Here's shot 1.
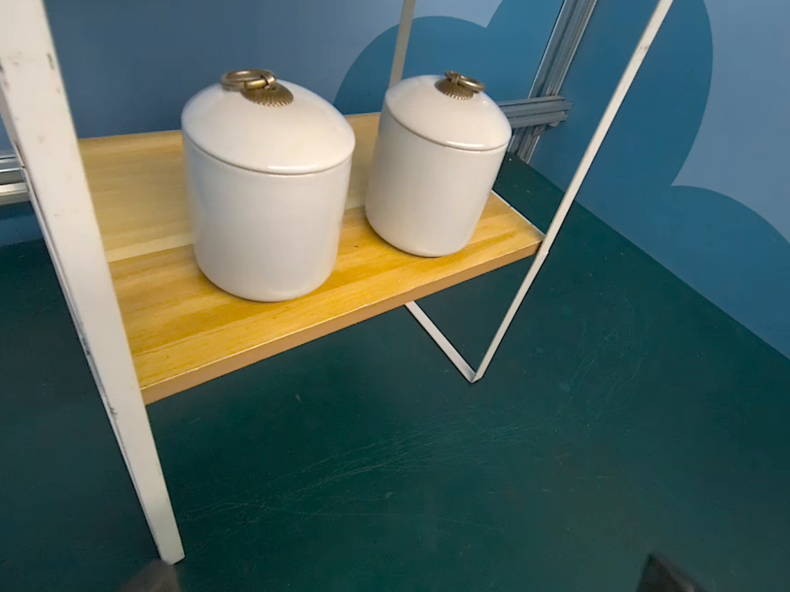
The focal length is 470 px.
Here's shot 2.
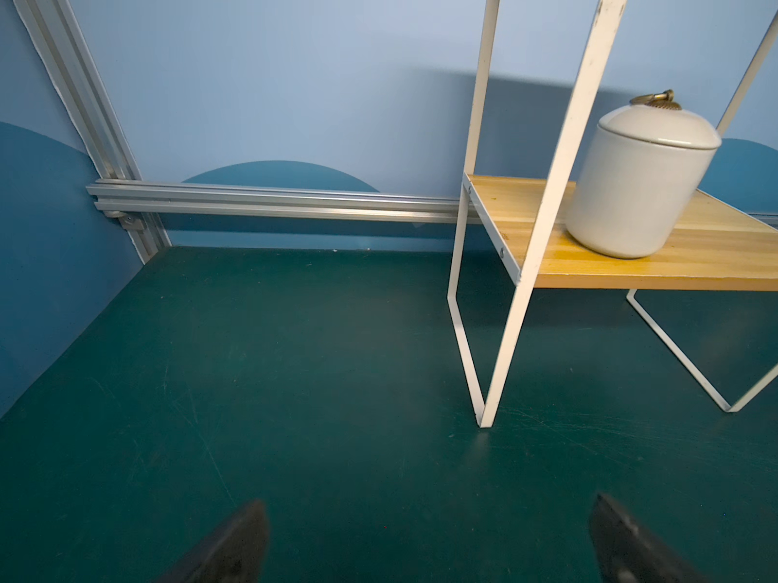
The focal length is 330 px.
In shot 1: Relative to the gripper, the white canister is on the left.
